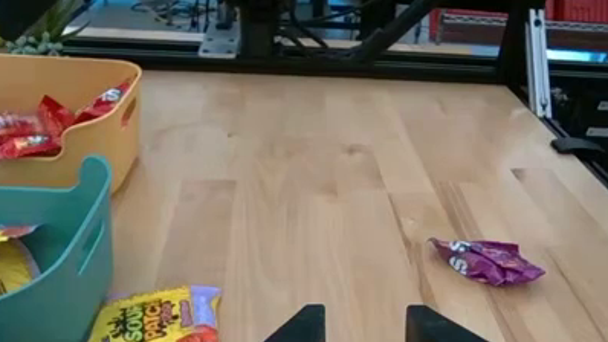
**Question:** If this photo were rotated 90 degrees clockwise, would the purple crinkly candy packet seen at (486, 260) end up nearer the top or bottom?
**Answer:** bottom

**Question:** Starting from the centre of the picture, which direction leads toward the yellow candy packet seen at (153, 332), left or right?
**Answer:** left

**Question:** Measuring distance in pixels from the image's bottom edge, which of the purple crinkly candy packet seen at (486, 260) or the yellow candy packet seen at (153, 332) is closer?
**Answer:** the yellow candy packet

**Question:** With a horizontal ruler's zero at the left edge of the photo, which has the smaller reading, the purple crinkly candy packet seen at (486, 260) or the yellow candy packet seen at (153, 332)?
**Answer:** the yellow candy packet

